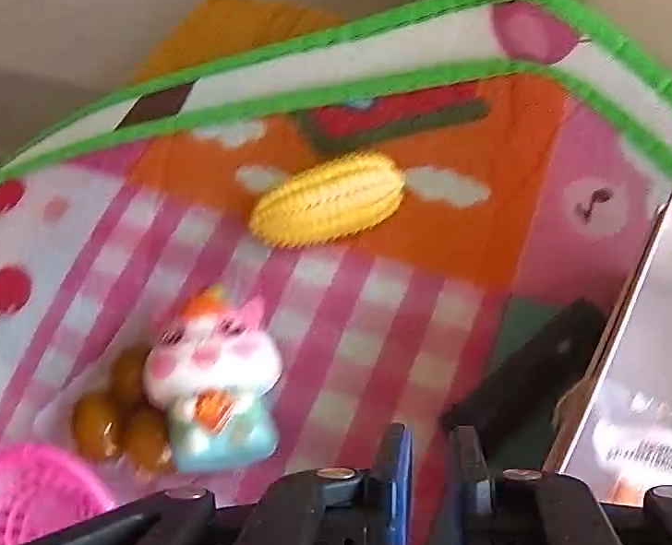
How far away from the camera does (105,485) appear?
0.831 feet

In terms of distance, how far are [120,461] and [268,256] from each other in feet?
0.349

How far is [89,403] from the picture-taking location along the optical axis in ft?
0.843

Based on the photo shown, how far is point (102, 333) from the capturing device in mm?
287

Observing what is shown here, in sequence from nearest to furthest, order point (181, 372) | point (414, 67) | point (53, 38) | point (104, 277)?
point (181, 372), point (104, 277), point (414, 67), point (53, 38)

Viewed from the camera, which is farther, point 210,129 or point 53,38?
point 53,38

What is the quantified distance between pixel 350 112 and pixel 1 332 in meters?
0.197

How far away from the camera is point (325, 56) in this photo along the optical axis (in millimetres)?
351

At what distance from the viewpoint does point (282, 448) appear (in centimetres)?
25.4

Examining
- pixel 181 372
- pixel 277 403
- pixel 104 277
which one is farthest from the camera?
pixel 104 277

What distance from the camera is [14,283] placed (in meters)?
0.306

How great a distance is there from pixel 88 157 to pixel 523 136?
8.64 inches

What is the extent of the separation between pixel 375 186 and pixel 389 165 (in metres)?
0.011

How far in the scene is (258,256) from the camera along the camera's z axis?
297 mm

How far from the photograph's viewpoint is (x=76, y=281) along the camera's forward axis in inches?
11.86

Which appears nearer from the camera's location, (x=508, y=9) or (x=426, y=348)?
(x=426, y=348)

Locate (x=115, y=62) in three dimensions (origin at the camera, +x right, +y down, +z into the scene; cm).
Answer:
(-18.1, -16.8, 52.0)

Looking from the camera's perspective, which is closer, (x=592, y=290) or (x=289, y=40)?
(x=592, y=290)

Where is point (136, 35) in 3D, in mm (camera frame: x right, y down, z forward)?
(-165, -189, 517)

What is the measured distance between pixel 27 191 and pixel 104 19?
258 millimetres

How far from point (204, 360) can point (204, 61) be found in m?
0.207

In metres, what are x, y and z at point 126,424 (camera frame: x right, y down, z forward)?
(-0.082, 0.058, 0.253)

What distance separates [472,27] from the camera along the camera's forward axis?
1.079 feet
